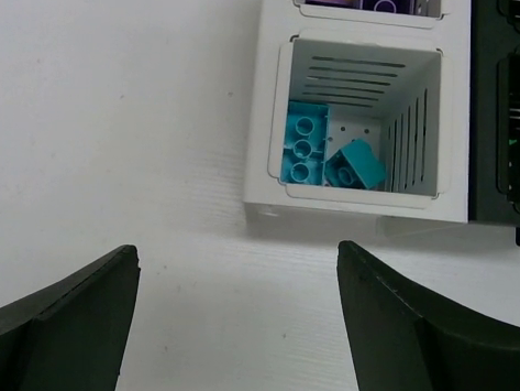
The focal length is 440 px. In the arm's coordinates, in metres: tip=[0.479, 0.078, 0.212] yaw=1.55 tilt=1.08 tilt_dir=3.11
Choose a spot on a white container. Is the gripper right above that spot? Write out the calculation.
White container: pixel (412, 116)
Spot straight below the gripper: (243, 271)
Gap right in the image ≈ 0.099 m
Gap up in the image ≈ 0.083 m
Image right, in the arm's axes = (cos(yaw), sin(yaw)) = (cos(1.55), sin(1.55)) = (0.021, 1.000)
Image up, in the arm's axes = (-sin(yaw), cos(yaw)) = (-1.000, 0.021)
Move = gap right × image right + gap up × image up = 0.099 × (0.021, 1.000) + 0.083 × (-1.000, 0.021) = (-0.081, 0.101) m
Goal = tip + move = (0.479, 0.078) + (-0.081, 0.101) = (0.398, 0.179) m
Length of the move = √((-0.081)² + 0.101²) = 0.129 m
Lined up (within 0.02 m)? 0.129 ≥ 0.02, so no
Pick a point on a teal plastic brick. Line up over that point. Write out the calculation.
Teal plastic brick: pixel (354, 167)
Spot straight below the gripper: (243, 271)
Gap right in the image ≈ 0.072 m
Gap up in the image ≈ 0.063 m
Image right, in the arm's axes = (cos(yaw), sin(yaw)) = (cos(1.55), sin(1.55)) = (0.021, 1.000)
Image up, in the arm's axes = (-sin(yaw), cos(yaw)) = (-1.000, 0.021)
Move = gap right × image right + gap up × image up = 0.072 × (0.021, 1.000) + 0.063 × (-1.000, 0.021) = (-0.061, 0.073) m
Goal = tip + move = (0.479, 0.078) + (-0.061, 0.073) = (0.418, 0.151) m
Length of the move = √((-0.061)² + 0.073²) = 0.095 m
Lined up before the move (within 0.02 m)? 0.095 ≥ 0.02, so no
